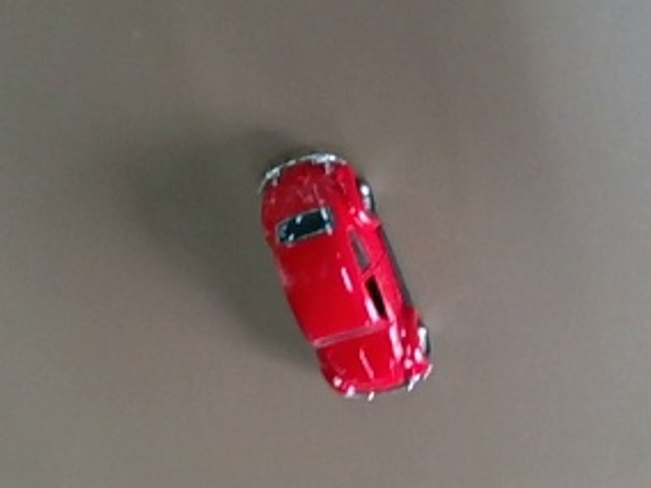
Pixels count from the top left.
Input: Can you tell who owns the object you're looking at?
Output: No, I can't tell that.
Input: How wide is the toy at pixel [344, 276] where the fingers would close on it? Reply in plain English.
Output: Approximately 4.6 centimetres.
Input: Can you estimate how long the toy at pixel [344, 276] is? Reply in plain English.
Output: close to 10.6 centimetres
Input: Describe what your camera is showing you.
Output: A shiny red toy car with dark windows and silver bumpers sits alone on a plain grey-brown surface, seen from above.
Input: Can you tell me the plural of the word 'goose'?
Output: Geese
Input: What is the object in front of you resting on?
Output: A plain grey-brown surface
